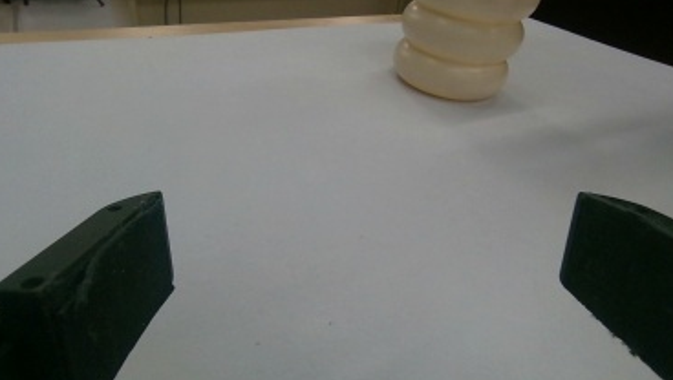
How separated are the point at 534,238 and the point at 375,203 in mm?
88

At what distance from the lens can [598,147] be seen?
322mm

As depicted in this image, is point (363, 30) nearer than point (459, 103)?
No

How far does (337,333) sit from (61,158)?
18.2 cm

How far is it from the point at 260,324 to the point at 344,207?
8.4 centimetres

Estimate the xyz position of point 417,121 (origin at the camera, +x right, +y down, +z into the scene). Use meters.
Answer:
(0.063, -0.053, 0.313)

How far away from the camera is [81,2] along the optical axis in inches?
100.95

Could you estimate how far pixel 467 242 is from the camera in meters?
0.21

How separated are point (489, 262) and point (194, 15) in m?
1.54

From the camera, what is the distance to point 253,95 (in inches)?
12.19

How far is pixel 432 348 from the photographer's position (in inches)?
6.17

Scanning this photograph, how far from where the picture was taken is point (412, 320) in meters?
0.17

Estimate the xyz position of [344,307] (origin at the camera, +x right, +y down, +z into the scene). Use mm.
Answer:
(3, 50, 166)

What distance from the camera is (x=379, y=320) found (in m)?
0.16

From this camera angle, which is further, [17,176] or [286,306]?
[17,176]

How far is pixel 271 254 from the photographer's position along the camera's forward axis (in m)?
0.18

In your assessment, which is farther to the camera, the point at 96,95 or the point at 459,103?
the point at 459,103
